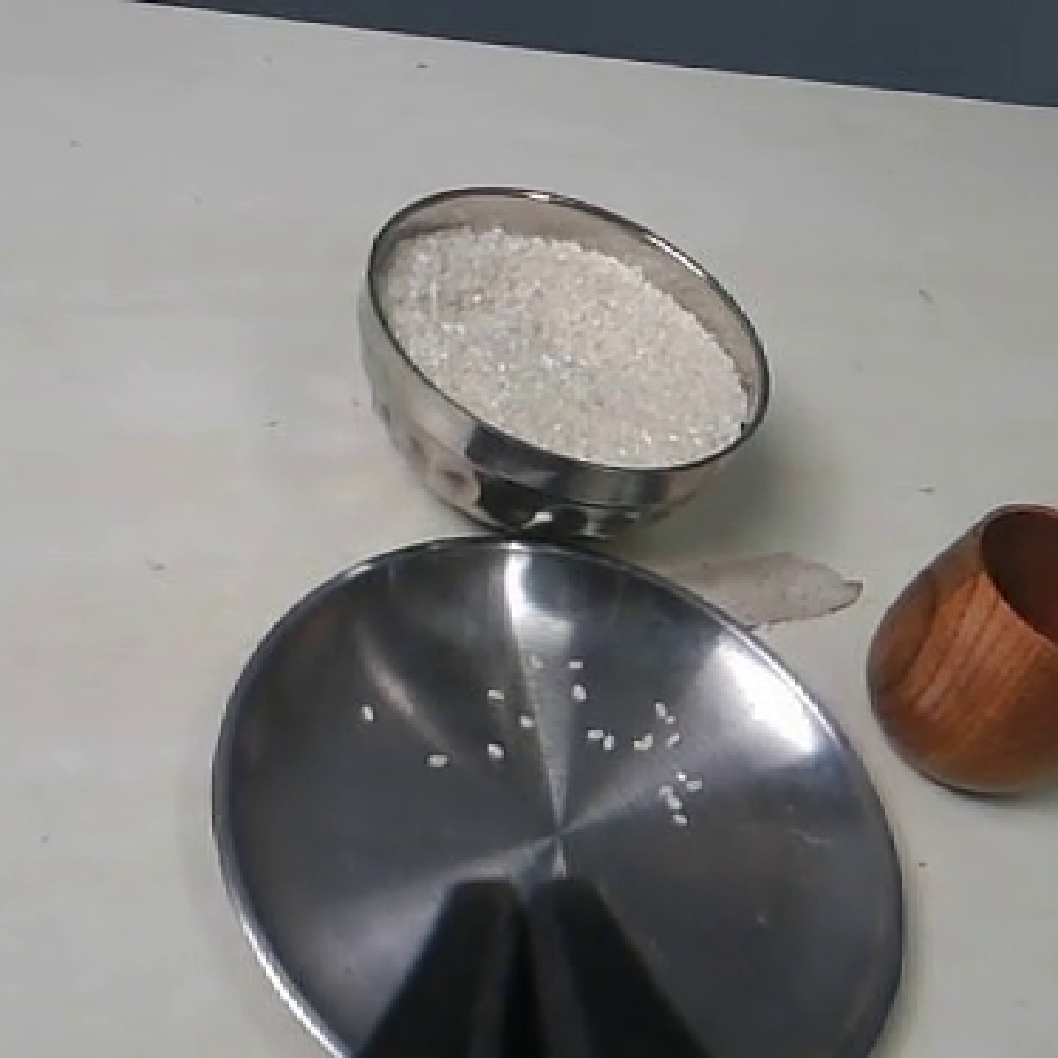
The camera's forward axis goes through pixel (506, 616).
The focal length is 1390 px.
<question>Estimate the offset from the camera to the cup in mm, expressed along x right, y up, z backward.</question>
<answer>(153, -11, -424)</answer>
